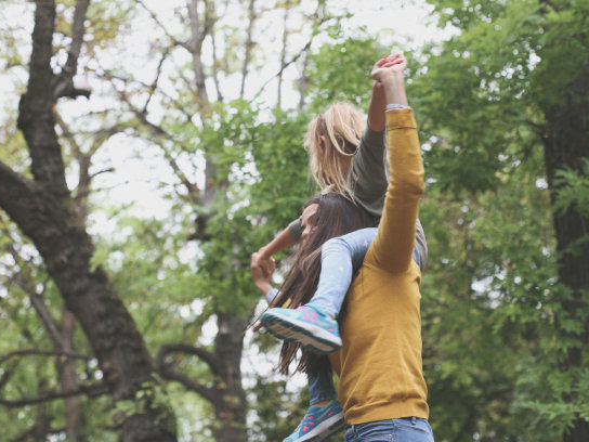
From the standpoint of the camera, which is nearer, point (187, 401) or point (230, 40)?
point (230, 40)

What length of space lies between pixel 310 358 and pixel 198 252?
6452 mm

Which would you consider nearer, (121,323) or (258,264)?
(258,264)

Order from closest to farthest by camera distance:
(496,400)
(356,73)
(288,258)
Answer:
(288,258) → (356,73) → (496,400)

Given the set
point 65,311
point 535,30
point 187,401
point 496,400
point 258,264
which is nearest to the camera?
point 258,264

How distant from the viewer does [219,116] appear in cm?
676

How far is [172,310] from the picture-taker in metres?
13.3

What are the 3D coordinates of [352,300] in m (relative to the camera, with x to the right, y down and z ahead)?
(0.17, 0.24, 2.02)

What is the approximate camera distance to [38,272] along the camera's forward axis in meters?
10.6

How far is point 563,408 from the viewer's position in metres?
5.38

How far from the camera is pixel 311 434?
2.19m

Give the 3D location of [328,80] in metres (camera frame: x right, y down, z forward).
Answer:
(0.33, -1.37, 6.59)

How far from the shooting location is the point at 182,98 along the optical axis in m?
11.2

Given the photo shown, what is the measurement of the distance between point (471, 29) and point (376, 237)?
14.2 feet

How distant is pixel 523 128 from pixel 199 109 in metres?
4.99

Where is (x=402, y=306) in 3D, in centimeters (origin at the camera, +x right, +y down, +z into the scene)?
(32, 25, 199)

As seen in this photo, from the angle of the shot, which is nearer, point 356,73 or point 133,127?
point 356,73

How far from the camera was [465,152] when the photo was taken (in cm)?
649

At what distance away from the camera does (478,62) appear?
5.94m

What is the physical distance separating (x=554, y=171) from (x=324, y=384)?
16.3ft

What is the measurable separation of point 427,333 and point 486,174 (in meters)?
3.69

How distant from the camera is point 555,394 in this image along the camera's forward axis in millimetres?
5680

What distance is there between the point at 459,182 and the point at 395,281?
474 centimetres
